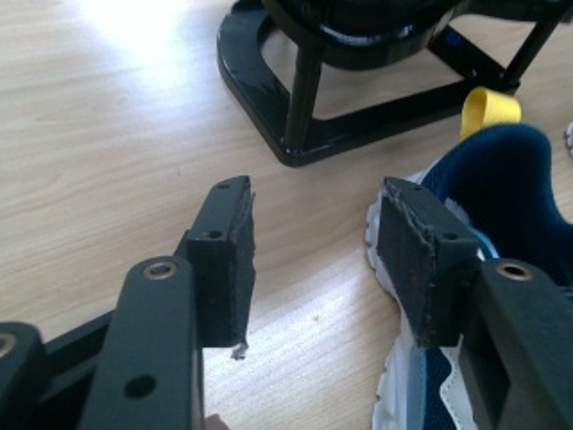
How far do you reckon the black stand @ (x=307, y=146) is from the spot at (x=203, y=129)?
(1) 2.2 inches
(2) 3.2 inches
Answer: 2
How far into the scene is the black stand @ (x=307, y=146), counting from the camera?
(1) 22.2 inches
(2) 43.3 inches
(3) 11.3 inches
Answer: 3
What's the depth to the spot at (x=67, y=205)?
(1) 9.8 inches
(2) 17.7 inches
Answer: 1
How far away from the viewer does the spot at (x=421, y=163) sit?
(1) 12.2 inches
(2) 21.8 inches
Answer: 1
What distance separates the spot at (x=192, y=92) from the camera?
(1) 1.3 inches
(2) 6.0 inches
(3) 12.8 inches
(4) 2.8 inches
Answer: 3
How far does the spot at (x=434, y=189) lie from the point of view of this shot?
(1) 14.0 inches
(2) 7.5 inches
Answer: 2
